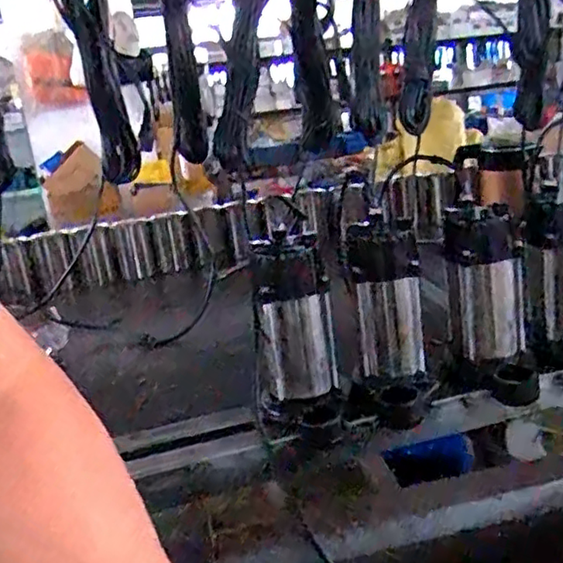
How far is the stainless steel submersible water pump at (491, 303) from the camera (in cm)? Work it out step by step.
Endpoints: (470, 202), (500, 402)
Real size ≈ 27.3 cm
Size in pixels = sqrt((500 - 470)^2 + (402 - 202)^2) = 202 px
Focal length ≈ 620 px
Distance = focal length * real size / size in pixels = 620 * 27.3 / 202 = 83.8 cm
